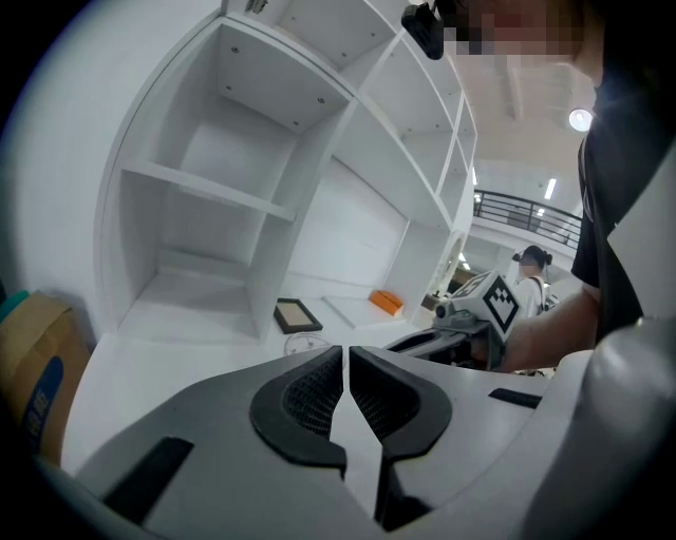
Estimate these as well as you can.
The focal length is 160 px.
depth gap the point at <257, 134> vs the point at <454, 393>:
26.6 cm
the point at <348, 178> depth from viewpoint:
52.9 cm
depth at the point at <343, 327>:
48.7 cm
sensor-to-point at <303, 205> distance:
23.7 cm
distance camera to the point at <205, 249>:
34.6 cm
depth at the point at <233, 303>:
34.5 cm
